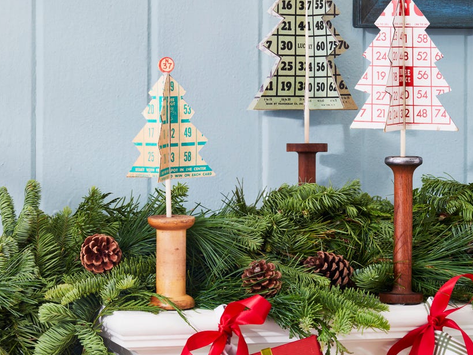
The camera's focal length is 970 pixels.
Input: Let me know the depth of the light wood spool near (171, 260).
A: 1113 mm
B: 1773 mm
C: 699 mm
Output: A
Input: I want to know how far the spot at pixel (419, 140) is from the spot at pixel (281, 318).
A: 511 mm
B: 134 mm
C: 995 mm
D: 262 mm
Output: A
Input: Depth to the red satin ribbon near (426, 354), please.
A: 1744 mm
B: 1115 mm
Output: B
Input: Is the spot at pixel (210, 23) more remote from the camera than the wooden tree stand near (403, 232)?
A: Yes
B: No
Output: A
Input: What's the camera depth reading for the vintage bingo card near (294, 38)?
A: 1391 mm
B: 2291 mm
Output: A
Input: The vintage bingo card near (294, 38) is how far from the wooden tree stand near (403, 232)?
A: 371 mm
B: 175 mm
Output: A
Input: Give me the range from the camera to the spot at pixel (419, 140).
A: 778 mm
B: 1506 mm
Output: B
